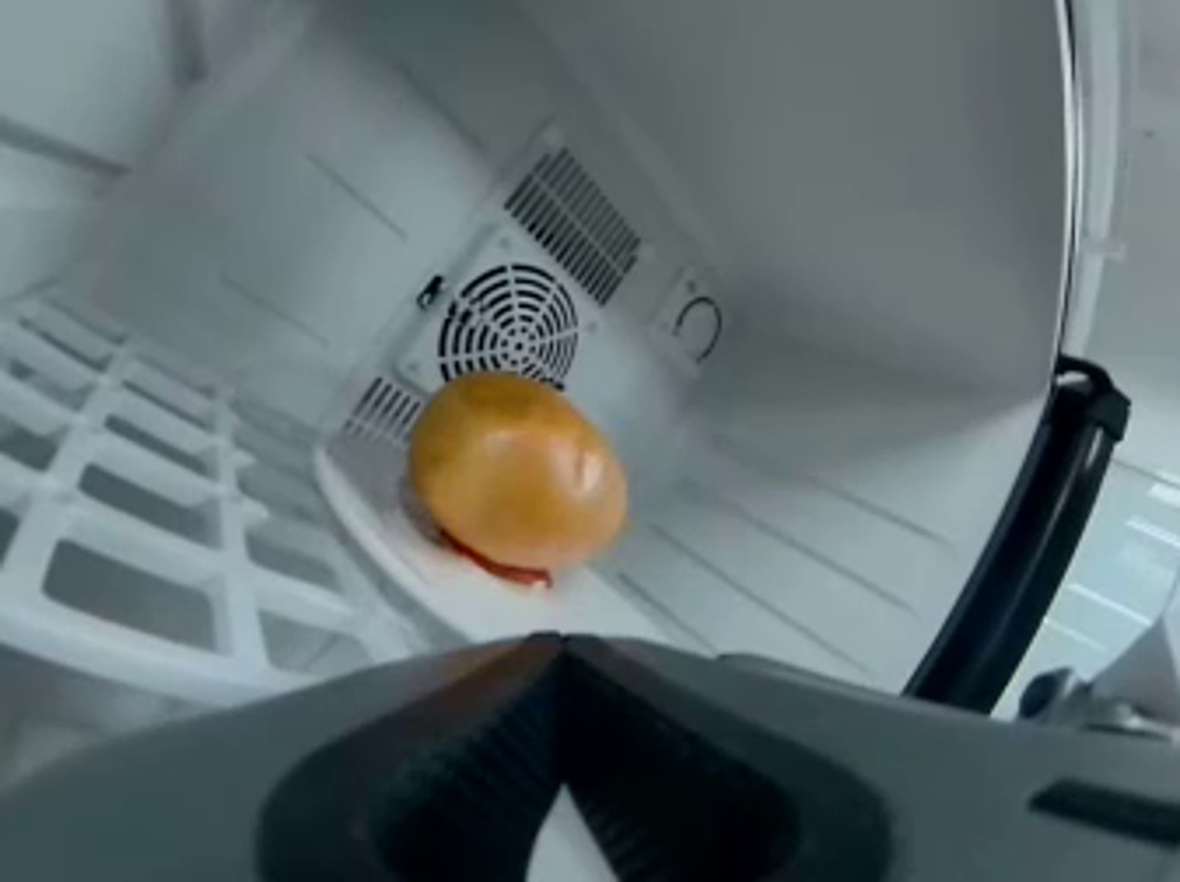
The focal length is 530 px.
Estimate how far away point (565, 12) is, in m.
0.21
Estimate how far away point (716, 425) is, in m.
0.37
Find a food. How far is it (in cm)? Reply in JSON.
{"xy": [519, 481], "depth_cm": 15.7}
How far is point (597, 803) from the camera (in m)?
0.09
